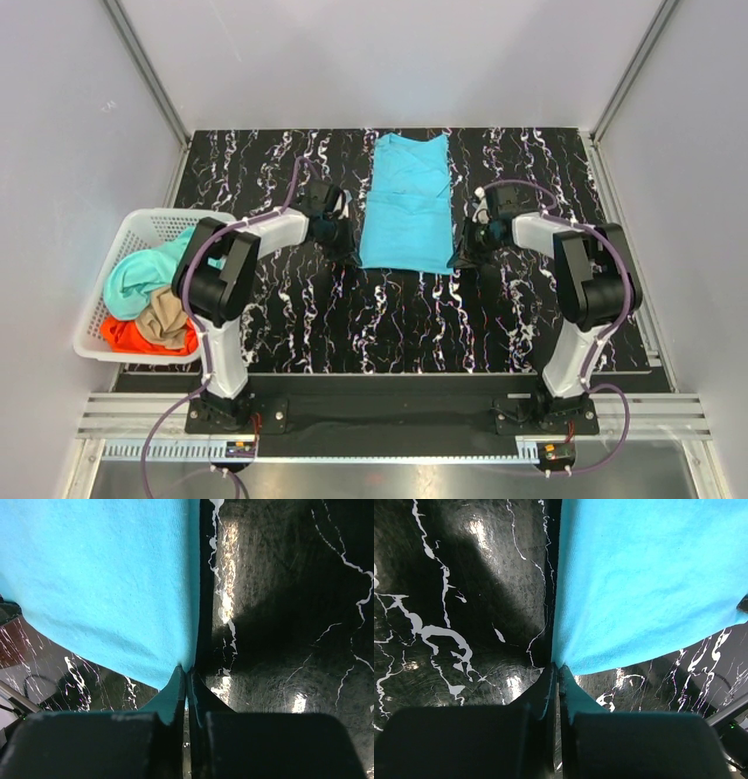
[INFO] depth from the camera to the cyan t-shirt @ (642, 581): 140 mm
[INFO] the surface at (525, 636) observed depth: 130 mm
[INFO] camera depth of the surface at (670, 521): 127 mm
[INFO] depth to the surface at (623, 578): 131 mm
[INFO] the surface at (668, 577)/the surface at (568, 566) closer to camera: the surface at (568, 566)
